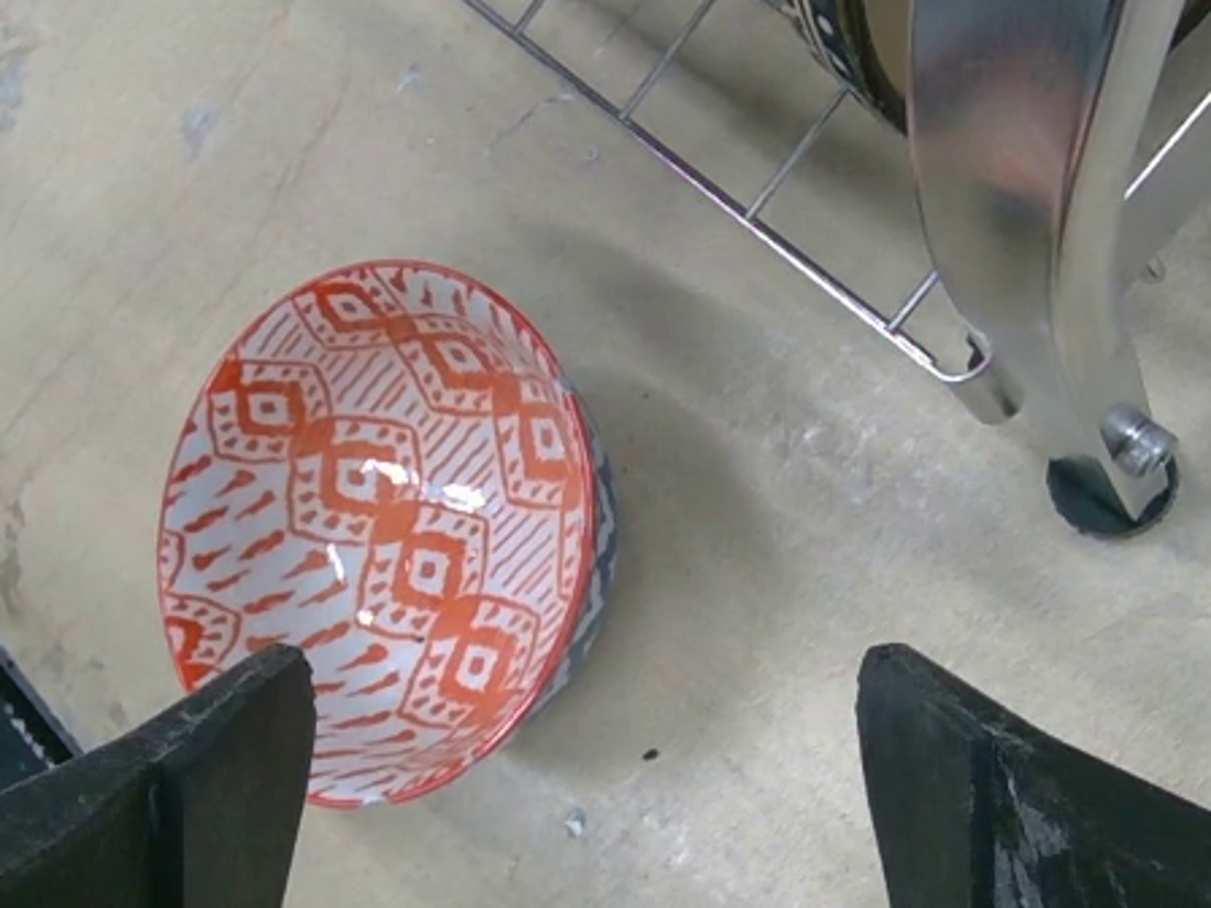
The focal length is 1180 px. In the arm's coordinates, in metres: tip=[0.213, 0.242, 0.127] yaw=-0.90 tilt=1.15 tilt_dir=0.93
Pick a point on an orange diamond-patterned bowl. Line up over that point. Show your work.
Orange diamond-patterned bowl: at (379, 501)
Where the gripper would land: (868, 704)
Gap right in the image ≈ -0.119 m
Gap up in the image ≈ 0.055 m
Image right, in the arm's axes = (cos(yaw), sin(yaw)) = (cos(-0.90), sin(-0.90)) = (0.622, -0.783)
Image up, in the arm's axes = (-sin(yaw), cos(yaw)) = (0.783, 0.622)
Move = gap right × image right + gap up × image up = -0.119 × (0.622, -0.783) + 0.055 × (0.783, 0.622) = (-0.031, 0.127) m
Goal = tip + move = (0.213, 0.242) + (-0.031, 0.127) = (0.182, 0.369) m
Distance to move = √((-0.031)² + 0.127²) = 0.131 m
Lined up to begin with (within 0.02 m)? 0.131 ≥ 0.02, so no
